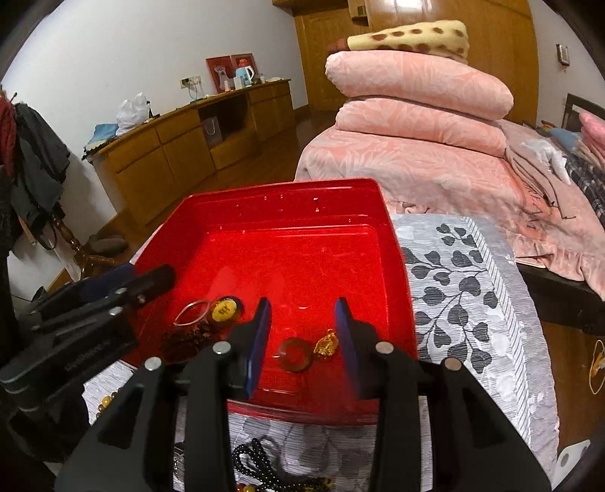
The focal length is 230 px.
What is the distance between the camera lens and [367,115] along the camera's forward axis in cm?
66.7

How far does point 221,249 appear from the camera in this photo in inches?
11.78

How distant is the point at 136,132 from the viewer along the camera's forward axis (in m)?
1.029

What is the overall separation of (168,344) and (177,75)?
233.3 centimetres

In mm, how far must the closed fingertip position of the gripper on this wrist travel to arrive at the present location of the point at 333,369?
73

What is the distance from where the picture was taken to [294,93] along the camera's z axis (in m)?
3.036

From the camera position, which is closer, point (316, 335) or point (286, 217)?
point (316, 335)

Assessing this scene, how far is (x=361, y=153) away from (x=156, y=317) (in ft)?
2.073

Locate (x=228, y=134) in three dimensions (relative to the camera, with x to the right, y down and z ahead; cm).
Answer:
(-69.4, -104.9, 188.4)

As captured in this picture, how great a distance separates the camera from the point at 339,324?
0.350 feet

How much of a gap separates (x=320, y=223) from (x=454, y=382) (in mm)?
252

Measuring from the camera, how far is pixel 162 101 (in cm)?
144.2

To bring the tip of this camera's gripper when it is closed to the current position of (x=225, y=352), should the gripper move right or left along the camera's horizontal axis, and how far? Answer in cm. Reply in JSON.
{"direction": "left", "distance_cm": 2.9}

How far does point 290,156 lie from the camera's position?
1.833 m

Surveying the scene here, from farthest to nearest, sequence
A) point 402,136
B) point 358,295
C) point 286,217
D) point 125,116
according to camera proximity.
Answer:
1. point 125,116
2. point 402,136
3. point 286,217
4. point 358,295

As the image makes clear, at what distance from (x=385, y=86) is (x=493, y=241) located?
61.2cm

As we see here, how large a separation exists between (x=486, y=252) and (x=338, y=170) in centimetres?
48.0

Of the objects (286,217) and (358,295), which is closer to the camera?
(358,295)

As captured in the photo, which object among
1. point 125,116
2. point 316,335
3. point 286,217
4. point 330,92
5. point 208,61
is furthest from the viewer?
point 330,92

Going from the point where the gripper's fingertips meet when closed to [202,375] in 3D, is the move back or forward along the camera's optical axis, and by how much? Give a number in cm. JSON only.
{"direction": "back", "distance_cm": 6.8}

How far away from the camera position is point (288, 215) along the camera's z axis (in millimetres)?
292

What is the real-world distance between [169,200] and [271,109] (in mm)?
1417

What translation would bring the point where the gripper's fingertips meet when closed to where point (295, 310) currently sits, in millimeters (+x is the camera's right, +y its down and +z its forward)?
(-9, 22, 86)

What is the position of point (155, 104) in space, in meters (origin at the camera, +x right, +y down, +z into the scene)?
(-1.261, -1.231, 1.401)

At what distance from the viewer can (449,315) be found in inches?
7.04

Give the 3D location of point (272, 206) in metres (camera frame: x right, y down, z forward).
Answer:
(-0.039, -0.053, 0.285)

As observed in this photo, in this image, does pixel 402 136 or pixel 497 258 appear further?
pixel 402 136
